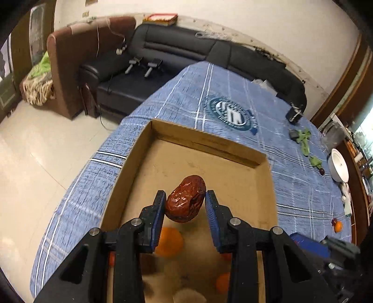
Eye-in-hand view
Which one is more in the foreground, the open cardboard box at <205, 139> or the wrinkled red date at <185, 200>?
wrinkled red date
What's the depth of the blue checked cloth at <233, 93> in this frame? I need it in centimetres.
40.8
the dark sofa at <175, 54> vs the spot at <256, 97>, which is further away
dark sofa at <175, 54>
